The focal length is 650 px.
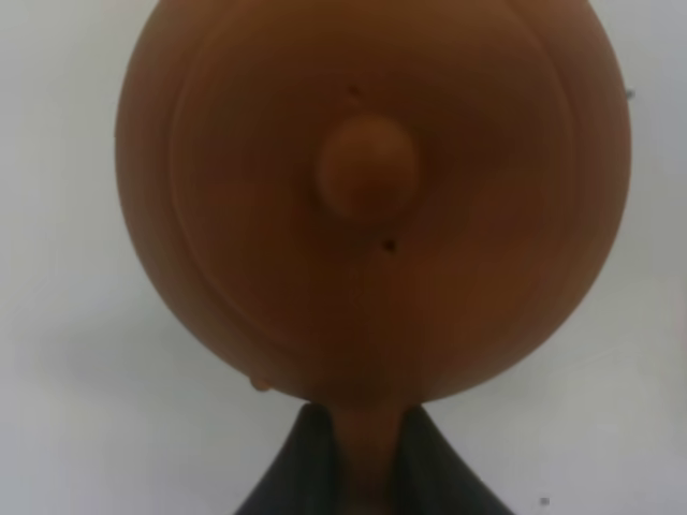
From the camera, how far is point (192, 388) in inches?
9.63

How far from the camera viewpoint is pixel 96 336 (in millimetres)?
246

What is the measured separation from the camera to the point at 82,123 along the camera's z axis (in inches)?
9.62

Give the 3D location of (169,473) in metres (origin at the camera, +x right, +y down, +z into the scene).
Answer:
(-0.065, 0.082, 0.248)

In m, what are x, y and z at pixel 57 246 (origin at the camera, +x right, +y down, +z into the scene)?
(-0.106, -0.003, 0.246)

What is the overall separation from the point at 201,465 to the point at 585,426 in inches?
5.66

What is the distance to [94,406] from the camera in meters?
0.248

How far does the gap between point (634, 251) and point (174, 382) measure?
173mm

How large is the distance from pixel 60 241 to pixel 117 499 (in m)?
0.099

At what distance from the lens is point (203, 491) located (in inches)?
9.72

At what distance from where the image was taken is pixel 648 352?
0.777 feet

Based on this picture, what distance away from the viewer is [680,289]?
232mm

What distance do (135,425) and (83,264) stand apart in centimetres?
6.4

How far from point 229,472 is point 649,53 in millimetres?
212

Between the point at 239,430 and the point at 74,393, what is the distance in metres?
0.065

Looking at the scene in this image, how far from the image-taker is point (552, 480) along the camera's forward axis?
0.812ft

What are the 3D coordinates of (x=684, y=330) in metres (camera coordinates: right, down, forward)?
(0.122, 0.027, 0.235)

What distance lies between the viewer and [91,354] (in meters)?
0.247
